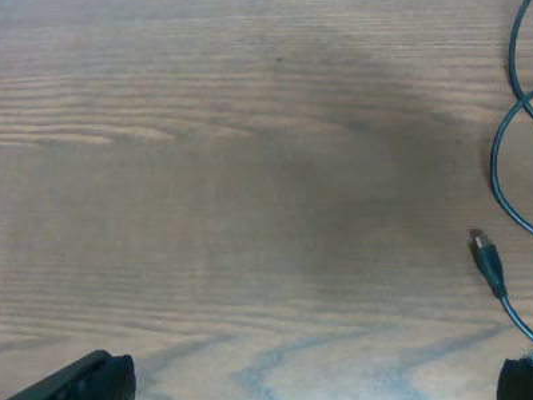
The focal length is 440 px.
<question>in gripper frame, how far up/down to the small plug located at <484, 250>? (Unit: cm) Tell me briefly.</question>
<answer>Move the gripper 10.2 cm down.</answer>
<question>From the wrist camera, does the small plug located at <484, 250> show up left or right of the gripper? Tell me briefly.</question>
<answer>It's right for the small plug located at <484, 250>.</answer>
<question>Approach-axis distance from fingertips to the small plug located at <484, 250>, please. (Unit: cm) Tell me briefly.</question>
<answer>Estimated 23.7 cm.</answer>
